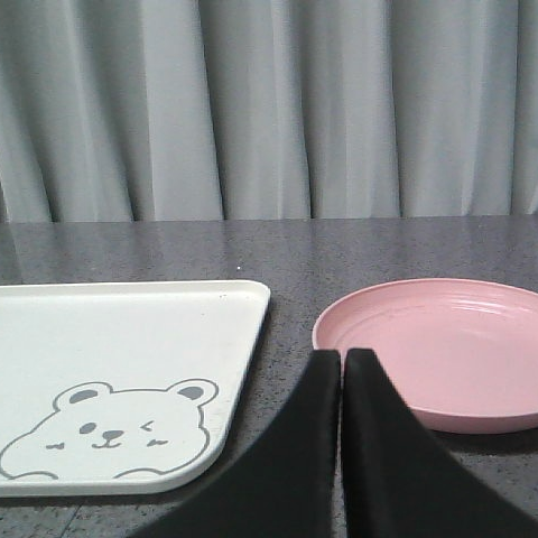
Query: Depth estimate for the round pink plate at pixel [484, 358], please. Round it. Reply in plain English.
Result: Relative to the camera, the round pink plate at pixel [484, 358] sits at a depth of 39 cm.
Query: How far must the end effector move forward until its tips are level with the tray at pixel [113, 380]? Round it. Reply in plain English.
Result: The approach-axis offset between the TCP and the tray at pixel [113, 380] is 22 cm.
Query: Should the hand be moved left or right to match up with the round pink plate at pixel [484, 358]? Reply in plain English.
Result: Measured against the claw, the round pink plate at pixel [484, 358] lies right.
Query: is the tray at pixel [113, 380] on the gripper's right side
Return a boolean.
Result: False
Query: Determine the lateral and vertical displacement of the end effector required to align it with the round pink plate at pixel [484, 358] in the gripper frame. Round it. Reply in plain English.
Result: The alignment correction needed for the round pink plate at pixel [484, 358] in the gripper's own frame is 10 cm right and 14 cm down.
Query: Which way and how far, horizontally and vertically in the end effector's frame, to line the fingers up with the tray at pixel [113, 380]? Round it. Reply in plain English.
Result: To line the gripper up with the tray at pixel [113, 380] in its own frame, it should move 15 cm left and 15 cm down.
